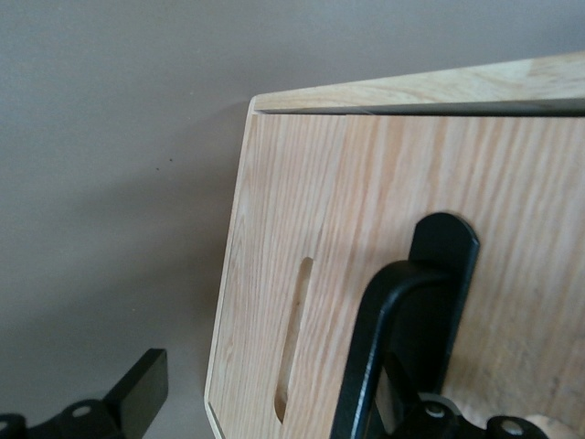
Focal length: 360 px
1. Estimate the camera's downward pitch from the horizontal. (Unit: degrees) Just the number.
57
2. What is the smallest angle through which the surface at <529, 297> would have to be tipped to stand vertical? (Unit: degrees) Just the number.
1
